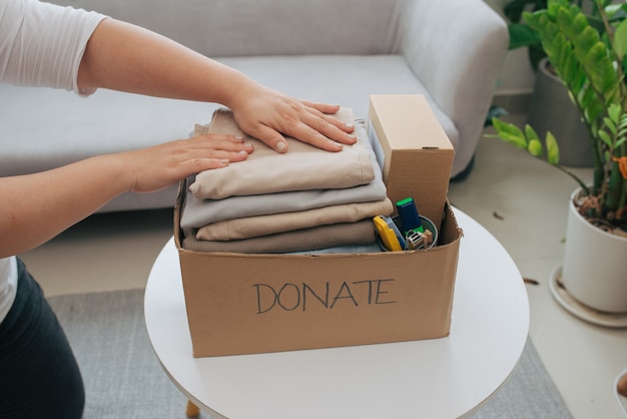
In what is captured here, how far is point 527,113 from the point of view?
7.82ft

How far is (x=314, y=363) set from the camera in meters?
0.77

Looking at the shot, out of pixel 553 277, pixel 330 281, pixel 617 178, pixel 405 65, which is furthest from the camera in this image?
pixel 405 65

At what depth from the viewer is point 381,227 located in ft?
2.27

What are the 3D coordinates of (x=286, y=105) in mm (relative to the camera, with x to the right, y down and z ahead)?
(-41, -159, 845)

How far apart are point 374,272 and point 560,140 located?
5.30 feet

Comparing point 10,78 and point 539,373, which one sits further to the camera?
point 539,373

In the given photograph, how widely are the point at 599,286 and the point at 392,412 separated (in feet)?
3.01

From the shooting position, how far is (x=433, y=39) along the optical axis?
1.65m

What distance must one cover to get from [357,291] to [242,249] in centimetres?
15

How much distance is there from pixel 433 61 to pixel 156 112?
2.69 feet

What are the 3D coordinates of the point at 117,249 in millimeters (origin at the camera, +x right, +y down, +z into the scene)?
(-585, 118, 1652)

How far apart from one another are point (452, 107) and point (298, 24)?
0.63m

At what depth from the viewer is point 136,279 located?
155cm

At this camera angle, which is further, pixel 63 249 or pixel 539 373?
pixel 63 249

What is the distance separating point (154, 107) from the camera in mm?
1586

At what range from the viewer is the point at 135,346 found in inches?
53.6

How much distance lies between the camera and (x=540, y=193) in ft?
6.25

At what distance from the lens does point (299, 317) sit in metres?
0.73

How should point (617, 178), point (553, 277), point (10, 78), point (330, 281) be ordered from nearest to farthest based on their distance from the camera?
point (330, 281)
point (10, 78)
point (617, 178)
point (553, 277)

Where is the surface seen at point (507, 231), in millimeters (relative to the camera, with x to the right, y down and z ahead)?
(609, 68, 1737)

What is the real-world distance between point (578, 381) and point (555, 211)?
2.26 ft

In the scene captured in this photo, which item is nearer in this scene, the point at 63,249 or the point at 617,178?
the point at 617,178
